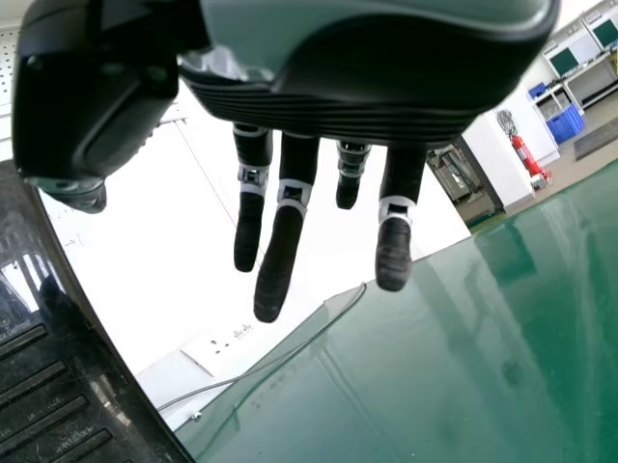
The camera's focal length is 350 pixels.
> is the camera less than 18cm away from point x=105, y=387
Yes.
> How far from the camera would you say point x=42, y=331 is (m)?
~0.119m.
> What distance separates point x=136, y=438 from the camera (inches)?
~4.7in.
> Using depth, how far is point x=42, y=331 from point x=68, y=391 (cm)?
~2.9cm.
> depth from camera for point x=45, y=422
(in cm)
~10.0cm.
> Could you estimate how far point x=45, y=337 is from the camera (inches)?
~4.7in.
